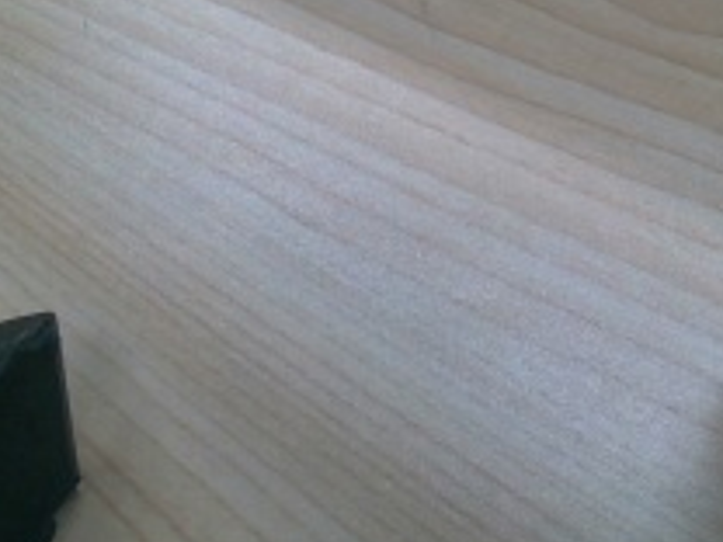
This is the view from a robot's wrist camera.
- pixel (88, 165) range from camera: 12 centimetres
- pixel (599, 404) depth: 10 centimetres
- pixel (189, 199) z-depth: 12 centimetres
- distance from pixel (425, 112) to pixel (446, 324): 4 centimetres
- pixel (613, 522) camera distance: 9 centimetres
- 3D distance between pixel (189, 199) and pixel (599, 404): 7 centimetres
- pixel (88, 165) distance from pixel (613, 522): 9 centimetres
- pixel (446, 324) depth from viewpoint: 11 centimetres
